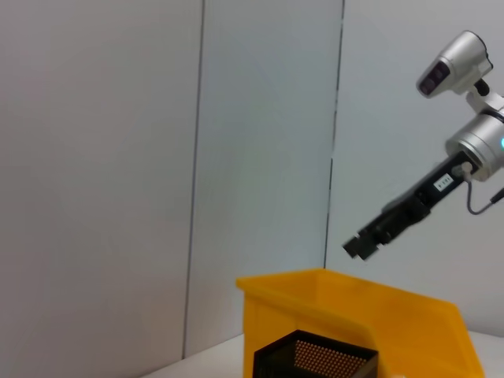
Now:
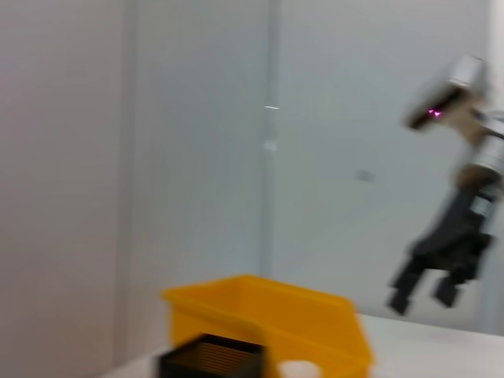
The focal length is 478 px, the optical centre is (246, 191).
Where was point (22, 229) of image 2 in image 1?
[95, 201]
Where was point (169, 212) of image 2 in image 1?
[238, 196]
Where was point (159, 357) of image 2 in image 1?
[254, 353]
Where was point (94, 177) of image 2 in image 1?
[168, 151]
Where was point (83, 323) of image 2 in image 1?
[149, 308]
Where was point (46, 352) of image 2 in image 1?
[110, 337]
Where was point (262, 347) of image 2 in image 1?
[371, 350]
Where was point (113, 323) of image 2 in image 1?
[177, 311]
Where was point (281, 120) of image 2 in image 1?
[352, 107]
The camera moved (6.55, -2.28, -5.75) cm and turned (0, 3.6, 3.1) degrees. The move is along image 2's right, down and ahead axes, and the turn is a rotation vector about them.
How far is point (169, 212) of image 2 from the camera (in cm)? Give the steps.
In image 1: (238, 196)
Lens distortion: small
Without the rotation = (238, 196) rotated by (0, -3.6, -3.1) degrees = (208, 197)
Shift in x = 208 - 169 = 39 px
Pixels from centre = 208 - 246 = -38 px
Depth = (focal length × move right - pixels from centre × move ahead) / shift = (478 × 6.55 - (-38) × (-5.75)) / 39 = (3130.9 - 218.5) / 39 = 2912.4 / 39 = 74.7 cm
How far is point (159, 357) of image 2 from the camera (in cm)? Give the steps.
In image 1: (254, 353)
Lens distortion: small
Without the rotation = (254, 353) rotated by (0, -3.6, -3.1) degrees = (233, 353)
Shift in x = 233 - 159 = 74 px
Pixels from centre = 233 - 246 = -13 px
Depth = (focal length × move right - pixels from centre × move ahead) / shift = (478 × 6.55 - (-13) × (-5.75)) / 74 = (3130.9 - 74.75) / 74 = 3056.15 / 74 = 41.3 cm
